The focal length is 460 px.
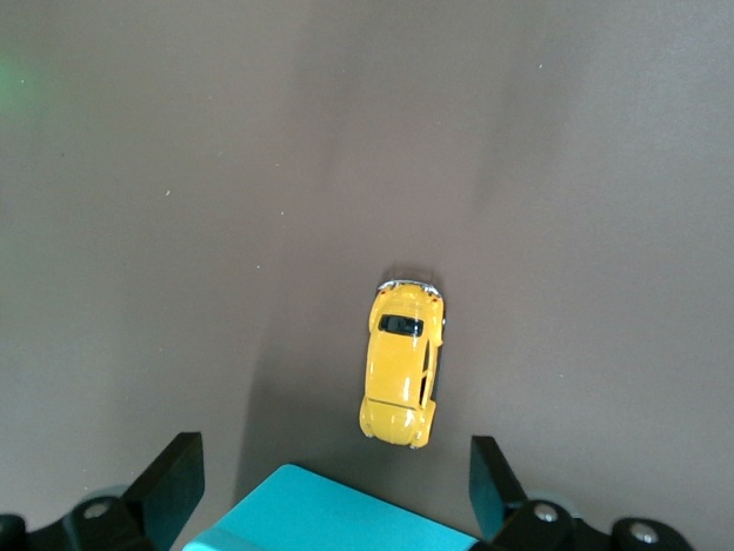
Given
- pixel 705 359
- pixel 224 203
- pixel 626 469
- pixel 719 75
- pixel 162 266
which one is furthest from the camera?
pixel 162 266

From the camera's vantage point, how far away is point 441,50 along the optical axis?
0.265 m

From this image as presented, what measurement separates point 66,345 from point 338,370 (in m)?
0.251

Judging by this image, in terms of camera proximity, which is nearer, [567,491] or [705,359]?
[705,359]

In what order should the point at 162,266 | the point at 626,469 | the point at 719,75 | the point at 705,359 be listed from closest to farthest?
the point at 719,75, the point at 705,359, the point at 626,469, the point at 162,266

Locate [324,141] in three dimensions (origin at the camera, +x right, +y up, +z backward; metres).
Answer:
(-0.028, 0.086, -0.295)

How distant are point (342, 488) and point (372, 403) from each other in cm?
8.4

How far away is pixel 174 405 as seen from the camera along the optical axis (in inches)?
14.42

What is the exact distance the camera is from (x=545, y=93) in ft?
0.829

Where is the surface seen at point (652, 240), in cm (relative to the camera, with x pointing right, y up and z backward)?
(15.8, 1.9, -24.8)

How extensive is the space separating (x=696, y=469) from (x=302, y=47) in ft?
1.142

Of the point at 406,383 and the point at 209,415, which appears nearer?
the point at 406,383

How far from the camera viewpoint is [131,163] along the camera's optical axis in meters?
0.342

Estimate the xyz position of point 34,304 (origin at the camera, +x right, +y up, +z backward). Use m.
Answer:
(-0.289, -0.025, -0.395)

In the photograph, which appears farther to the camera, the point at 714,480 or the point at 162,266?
the point at 162,266

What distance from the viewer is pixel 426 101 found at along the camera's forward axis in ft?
0.894

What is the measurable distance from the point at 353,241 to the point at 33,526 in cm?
43.7

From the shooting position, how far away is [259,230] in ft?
1.045

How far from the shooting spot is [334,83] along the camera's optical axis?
11.29 inches

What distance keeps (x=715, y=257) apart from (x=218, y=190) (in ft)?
1.013

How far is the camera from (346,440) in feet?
1.066

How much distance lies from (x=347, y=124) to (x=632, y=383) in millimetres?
232

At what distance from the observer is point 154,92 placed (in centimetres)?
32.7
